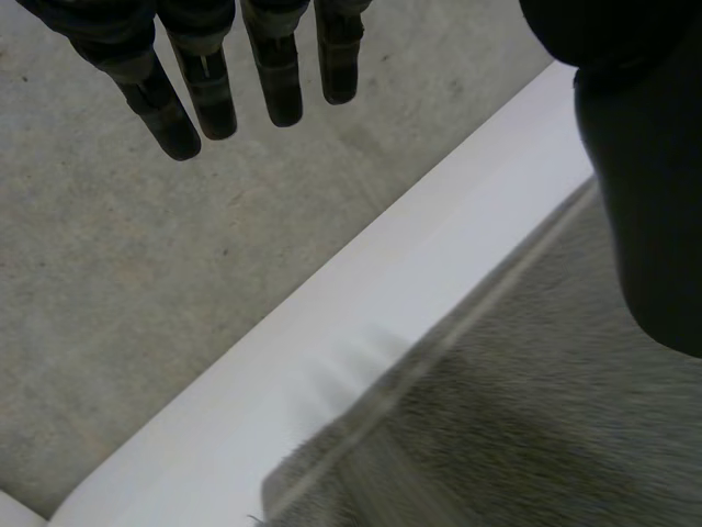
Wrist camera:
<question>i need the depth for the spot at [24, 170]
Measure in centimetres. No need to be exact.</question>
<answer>46cm</answer>
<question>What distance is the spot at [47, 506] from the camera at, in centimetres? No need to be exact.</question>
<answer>50cm</answer>
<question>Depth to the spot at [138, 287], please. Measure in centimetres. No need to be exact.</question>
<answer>52cm</answer>
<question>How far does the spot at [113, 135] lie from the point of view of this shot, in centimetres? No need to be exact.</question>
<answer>49cm</answer>
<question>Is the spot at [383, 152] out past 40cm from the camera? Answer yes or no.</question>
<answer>Yes</answer>
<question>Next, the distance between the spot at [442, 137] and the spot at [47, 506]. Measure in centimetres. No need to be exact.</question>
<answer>70cm</answer>
